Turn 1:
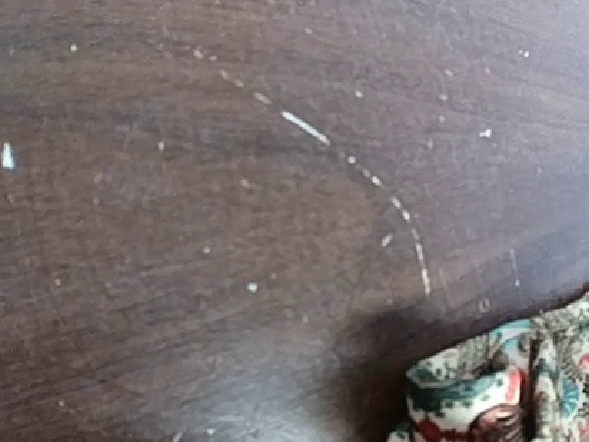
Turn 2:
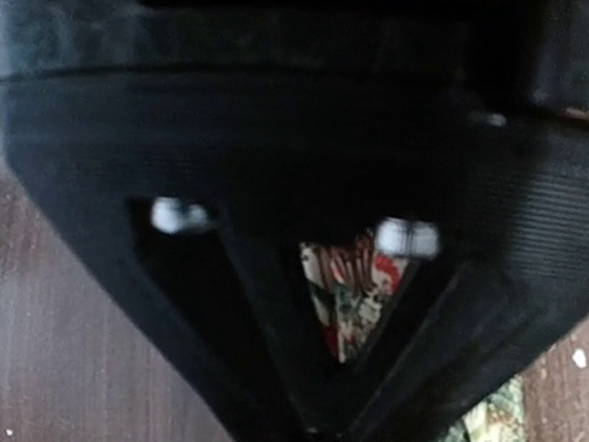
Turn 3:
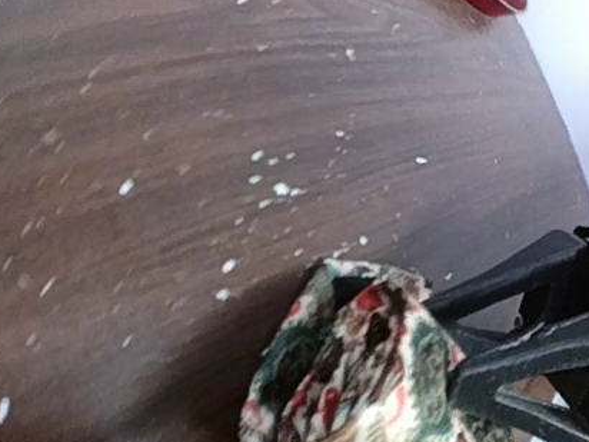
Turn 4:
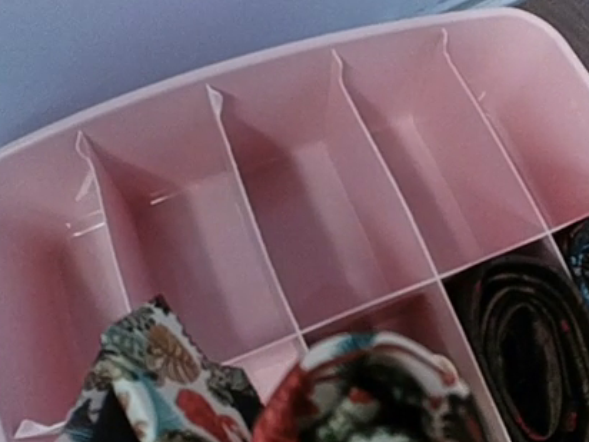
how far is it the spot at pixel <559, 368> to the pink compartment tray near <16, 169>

The real-world distance between the spot at pixel <559, 368> and the pink compartment tray near <16, 169> is approximately 252mm.

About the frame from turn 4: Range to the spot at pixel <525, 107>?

The spot at pixel <525, 107> has a depth from the camera of 246mm.

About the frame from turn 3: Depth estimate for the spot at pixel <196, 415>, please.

The camera's distance to the spot at pixel <196, 415> comes out to 131mm.

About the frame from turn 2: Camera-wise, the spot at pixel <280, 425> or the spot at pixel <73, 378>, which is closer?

Looking at the spot at pixel <280, 425> and the spot at pixel <73, 378>, the camera sits closer to the spot at pixel <280, 425>.

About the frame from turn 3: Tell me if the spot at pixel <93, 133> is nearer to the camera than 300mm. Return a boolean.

true

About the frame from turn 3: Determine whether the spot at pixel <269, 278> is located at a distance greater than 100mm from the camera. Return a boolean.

true

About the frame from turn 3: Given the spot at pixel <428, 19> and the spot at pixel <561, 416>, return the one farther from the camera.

Of the spot at pixel <428, 19> and the spot at pixel <561, 416>, the one sitting further away is the spot at pixel <428, 19>.

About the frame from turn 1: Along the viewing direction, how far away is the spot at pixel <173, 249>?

The camera is separated from the spot at pixel <173, 249> by 86mm.

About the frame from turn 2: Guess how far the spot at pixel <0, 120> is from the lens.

The camera's distance to the spot at pixel <0, 120> comes out to 41mm.

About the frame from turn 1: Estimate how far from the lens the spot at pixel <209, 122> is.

The estimated depth of the spot at pixel <209, 122> from the camera is 93mm.

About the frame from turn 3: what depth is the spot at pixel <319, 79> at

The spot at pixel <319, 79> appears at a camera distance of 217mm.

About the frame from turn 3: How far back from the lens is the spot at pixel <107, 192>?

The z-distance from the camera to the spot at pixel <107, 192> is 137mm.

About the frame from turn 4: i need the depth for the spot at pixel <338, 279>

Seen from the camera, the spot at pixel <338, 279> lies at a depth of 249mm.

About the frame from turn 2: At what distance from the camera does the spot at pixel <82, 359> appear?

The spot at pixel <82, 359> lies at roughly 179mm from the camera.

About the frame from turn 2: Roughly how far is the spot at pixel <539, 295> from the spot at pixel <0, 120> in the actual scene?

The spot at pixel <539, 295> and the spot at pixel <0, 120> are 54mm apart.

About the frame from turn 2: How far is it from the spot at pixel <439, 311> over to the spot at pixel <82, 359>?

A straight line from the spot at pixel <439, 311> to the spot at pixel <82, 359> would be 173mm long.

